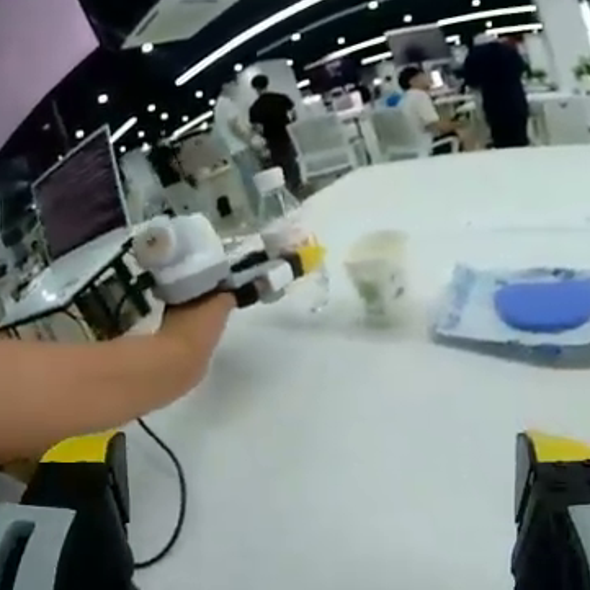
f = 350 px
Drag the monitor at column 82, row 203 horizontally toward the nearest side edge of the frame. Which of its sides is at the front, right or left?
left

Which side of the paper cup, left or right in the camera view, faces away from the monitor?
right

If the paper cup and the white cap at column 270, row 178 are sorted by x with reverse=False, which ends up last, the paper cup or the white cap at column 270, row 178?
the paper cup

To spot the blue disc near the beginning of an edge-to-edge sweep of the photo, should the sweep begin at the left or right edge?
right

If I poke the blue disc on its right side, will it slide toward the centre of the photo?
yes

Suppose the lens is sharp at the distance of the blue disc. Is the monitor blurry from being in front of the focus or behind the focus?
behind the focus

